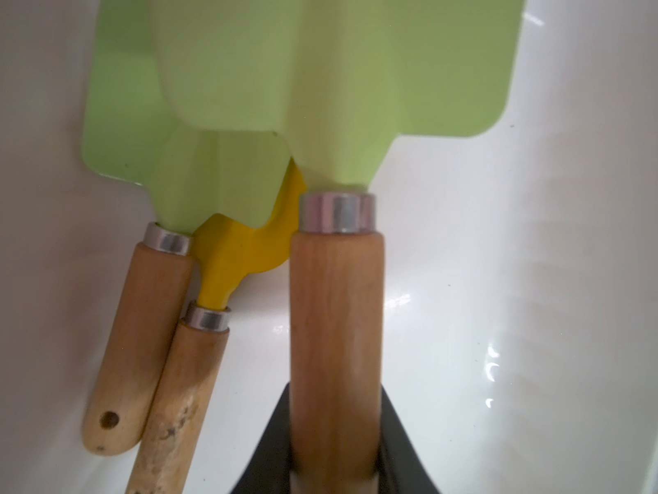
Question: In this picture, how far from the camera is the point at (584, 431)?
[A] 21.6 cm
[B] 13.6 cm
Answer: [B] 13.6 cm

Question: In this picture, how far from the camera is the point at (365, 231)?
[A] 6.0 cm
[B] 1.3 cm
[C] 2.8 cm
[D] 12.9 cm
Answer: [A] 6.0 cm

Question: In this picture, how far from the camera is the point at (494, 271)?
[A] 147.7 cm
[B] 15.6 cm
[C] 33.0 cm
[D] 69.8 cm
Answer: [B] 15.6 cm

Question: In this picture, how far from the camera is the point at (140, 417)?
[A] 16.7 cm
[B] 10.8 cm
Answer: [B] 10.8 cm

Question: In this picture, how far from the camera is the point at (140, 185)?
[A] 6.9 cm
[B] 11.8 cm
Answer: [B] 11.8 cm

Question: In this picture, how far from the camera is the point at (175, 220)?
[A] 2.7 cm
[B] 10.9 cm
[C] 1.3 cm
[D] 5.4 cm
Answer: [B] 10.9 cm

